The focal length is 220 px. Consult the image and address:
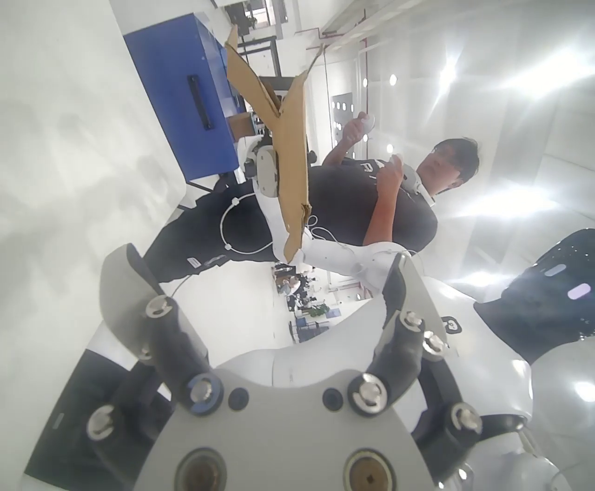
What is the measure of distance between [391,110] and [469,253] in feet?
13.518

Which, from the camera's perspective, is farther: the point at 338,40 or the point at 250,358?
the point at 338,40

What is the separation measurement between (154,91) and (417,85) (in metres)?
6.158

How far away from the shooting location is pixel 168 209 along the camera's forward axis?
524 mm

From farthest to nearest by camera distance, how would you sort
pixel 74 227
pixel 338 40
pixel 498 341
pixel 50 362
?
pixel 338 40
pixel 498 341
pixel 74 227
pixel 50 362

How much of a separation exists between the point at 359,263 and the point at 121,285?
58.4 centimetres

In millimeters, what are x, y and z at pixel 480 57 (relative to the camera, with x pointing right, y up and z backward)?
(3166, 3103, -3288)

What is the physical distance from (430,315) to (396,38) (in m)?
7.383

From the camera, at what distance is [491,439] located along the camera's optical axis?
11.65 inches

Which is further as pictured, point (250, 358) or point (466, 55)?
point (466, 55)

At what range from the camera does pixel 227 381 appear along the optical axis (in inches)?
2.44

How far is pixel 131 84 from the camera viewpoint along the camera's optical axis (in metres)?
0.460

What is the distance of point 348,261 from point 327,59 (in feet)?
27.035

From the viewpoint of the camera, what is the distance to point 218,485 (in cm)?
4.2

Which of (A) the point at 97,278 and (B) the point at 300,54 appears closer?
(A) the point at 97,278

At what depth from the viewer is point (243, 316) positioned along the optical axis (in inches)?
124.91

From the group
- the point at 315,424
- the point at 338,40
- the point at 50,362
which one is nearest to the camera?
the point at 315,424

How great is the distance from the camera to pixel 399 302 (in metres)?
0.099

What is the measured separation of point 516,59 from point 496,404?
16.102 feet

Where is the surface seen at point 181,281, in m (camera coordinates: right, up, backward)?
(-0.877, -0.293, -1.795)

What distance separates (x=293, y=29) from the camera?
5.990 meters

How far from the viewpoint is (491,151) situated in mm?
3592

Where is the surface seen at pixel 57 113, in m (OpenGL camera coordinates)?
(-0.317, 0.180, -0.274)
